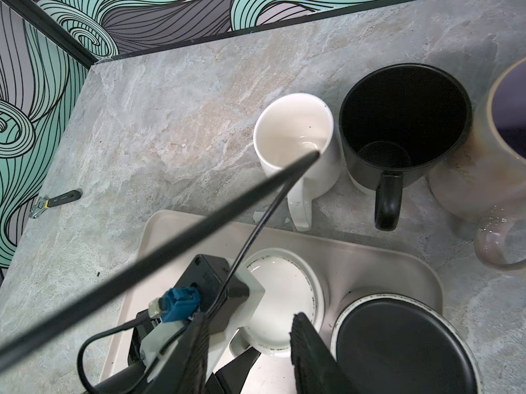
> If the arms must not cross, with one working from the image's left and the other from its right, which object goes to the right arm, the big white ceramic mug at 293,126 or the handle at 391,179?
The handle.
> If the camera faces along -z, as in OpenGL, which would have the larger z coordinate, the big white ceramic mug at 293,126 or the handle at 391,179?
The handle.
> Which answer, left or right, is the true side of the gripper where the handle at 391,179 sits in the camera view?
Right.
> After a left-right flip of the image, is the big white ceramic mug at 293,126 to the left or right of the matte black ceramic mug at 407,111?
Right.
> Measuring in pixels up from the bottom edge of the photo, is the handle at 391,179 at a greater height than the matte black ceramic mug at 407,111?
No.
